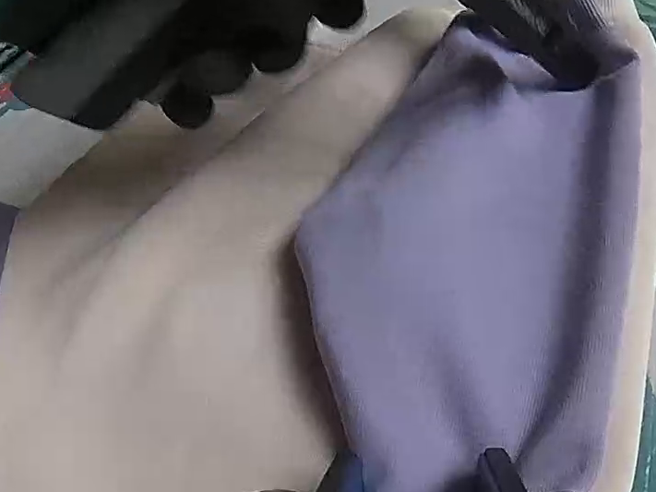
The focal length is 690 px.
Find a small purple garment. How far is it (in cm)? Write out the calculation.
Location: (465, 261)
Edge pixels: (308, 293), (620, 324)
Apparent span = √((620 - 308)² + (324 - 293)²) = 314 px
Physical span ≈ 8.7 cm
Depth = focal length × physical span / apparent span = 690 × 8.7 / 314 = 19.1 cm
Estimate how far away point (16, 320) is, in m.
0.24
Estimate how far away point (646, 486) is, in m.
0.16
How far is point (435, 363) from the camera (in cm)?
16.0
